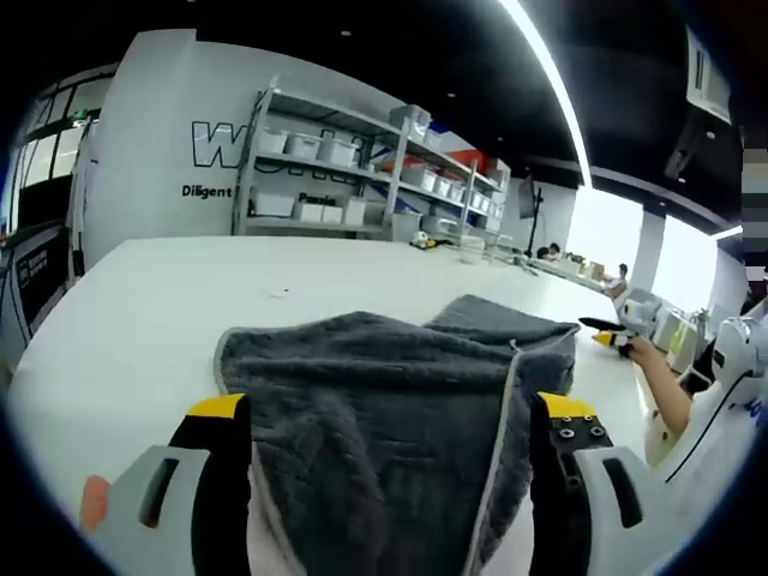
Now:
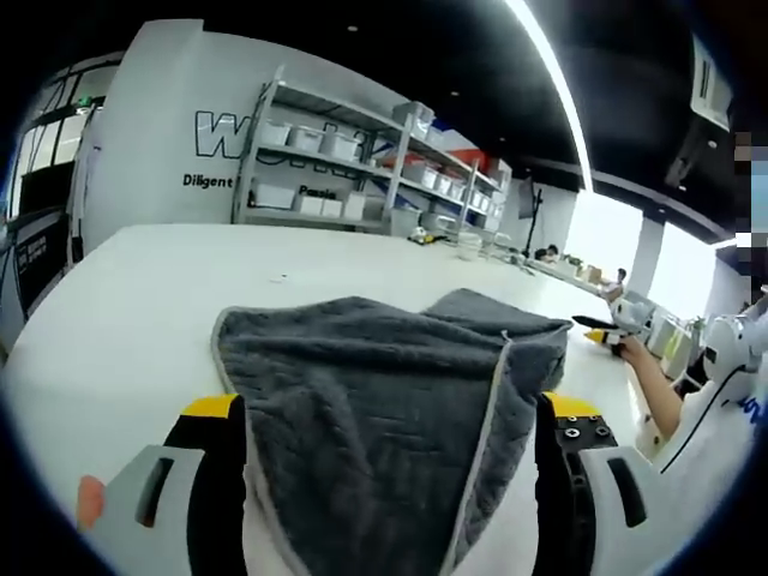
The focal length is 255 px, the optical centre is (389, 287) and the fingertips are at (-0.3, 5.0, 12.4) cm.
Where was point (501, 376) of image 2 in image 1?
[511, 389]
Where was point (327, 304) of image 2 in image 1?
[331, 320]
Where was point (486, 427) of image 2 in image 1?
[498, 444]
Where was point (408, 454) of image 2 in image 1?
[420, 477]
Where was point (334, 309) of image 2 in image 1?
[339, 325]
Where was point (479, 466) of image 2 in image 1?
[492, 485]
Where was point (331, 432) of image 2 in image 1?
[342, 459]
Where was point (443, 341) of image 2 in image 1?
[451, 355]
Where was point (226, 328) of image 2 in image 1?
[228, 351]
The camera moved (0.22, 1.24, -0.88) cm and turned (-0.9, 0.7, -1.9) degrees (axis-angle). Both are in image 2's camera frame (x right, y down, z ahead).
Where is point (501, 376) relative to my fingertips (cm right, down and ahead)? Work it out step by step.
Same point in image 1: (511, 389)
Lens distortion: too large to triangulate
Depth ≈ 23.7 cm
Right of the camera ≈ 11.7 cm
Down from the camera ≈ 9.3 cm
Offset = (right, down, depth) - fingertips = (11.7, 9.3, 23.7) - (-0.3, 5.0, 12.4) = (12.0, 4.3, 11.3) cm
Is that point where the fingertips would close? no
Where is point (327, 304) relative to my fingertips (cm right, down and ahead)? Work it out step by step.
Same point in image 1: (331, 320)
Lens distortion: too large to triangulate
Depth ≈ 30.9 cm
Right of the camera ≈ -7.7 cm
Down from the camera ≈ 2.0 cm
Offset = (right, down, depth) - fingertips = (-7.7, 2.0, 30.9) - (-0.3, 5.0, 12.4) = (-7.4, -3.0, 18.5) cm
Is that point where the fingertips would close? no
